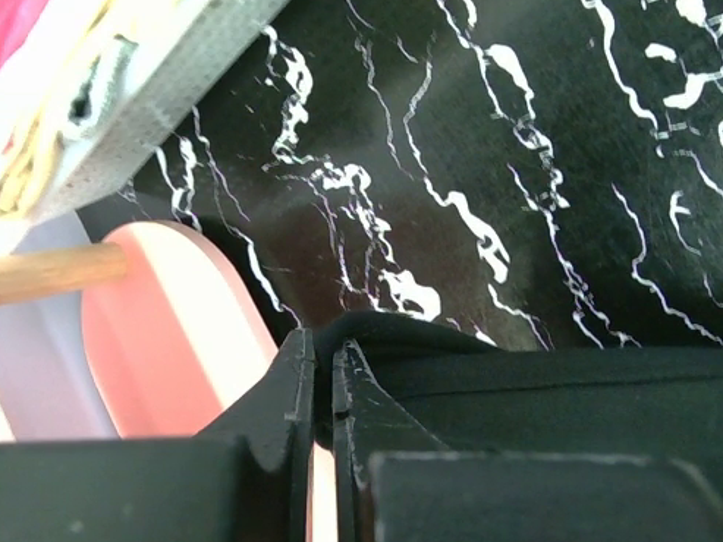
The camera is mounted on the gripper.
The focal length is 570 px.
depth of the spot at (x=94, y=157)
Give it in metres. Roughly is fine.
0.33 m

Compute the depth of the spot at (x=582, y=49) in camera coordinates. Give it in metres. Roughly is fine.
0.26 m

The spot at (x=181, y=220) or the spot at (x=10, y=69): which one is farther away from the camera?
the spot at (x=181, y=220)

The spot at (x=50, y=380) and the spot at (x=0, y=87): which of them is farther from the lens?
the spot at (x=50, y=380)

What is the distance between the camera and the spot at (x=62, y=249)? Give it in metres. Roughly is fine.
0.37 m

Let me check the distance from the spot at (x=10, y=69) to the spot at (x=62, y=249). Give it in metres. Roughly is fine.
0.13 m

